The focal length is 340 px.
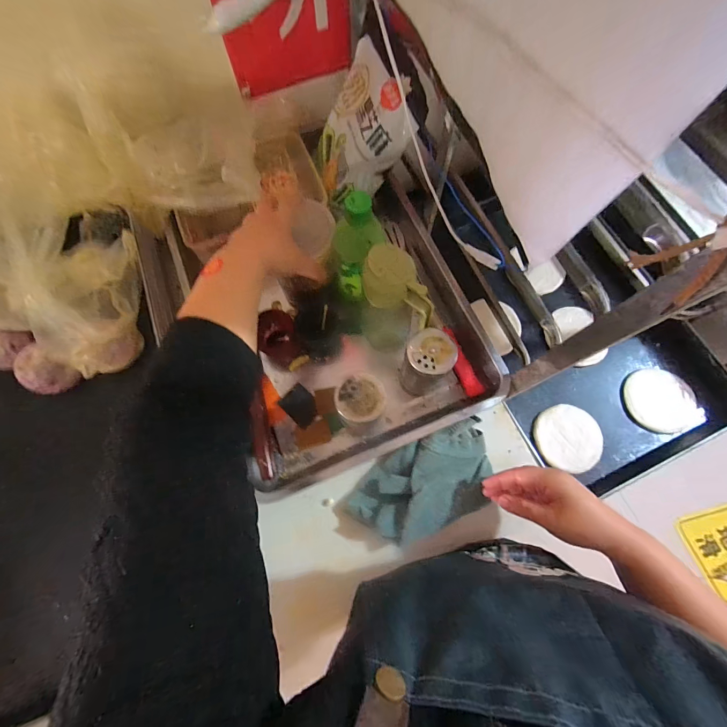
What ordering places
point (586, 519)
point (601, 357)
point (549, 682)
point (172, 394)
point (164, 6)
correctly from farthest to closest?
1. point (601, 357)
2. point (164, 6)
3. point (172, 394)
4. point (586, 519)
5. point (549, 682)

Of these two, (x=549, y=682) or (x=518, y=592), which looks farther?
(x=518, y=592)

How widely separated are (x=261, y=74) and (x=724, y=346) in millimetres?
964

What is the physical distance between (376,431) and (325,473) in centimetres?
9.4

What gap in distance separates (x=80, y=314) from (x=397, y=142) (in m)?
0.476

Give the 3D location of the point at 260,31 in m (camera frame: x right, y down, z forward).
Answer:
(-0.158, -0.510, 0.516)

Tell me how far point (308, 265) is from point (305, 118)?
348 mm

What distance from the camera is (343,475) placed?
0.480 m

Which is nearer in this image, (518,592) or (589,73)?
(589,73)

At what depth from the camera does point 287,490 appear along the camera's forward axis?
0.459m

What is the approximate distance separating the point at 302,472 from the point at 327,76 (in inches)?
25.33

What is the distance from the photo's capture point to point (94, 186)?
51.3 cm

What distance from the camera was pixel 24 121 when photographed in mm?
467

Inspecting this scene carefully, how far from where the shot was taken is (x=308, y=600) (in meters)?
0.417

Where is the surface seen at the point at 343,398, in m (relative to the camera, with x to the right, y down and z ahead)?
(-0.024, 0.042, 0.400)

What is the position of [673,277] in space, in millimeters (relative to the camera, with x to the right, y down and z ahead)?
(204, -56, 221)

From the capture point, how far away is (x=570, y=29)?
0.708 ft

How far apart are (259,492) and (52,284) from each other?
0.368 meters

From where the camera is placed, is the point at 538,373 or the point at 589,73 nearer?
the point at 589,73

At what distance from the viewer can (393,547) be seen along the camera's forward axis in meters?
0.429

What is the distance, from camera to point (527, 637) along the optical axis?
8.06 inches

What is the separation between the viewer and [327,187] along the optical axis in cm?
54.8

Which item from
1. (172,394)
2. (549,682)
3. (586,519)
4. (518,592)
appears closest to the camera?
(549,682)
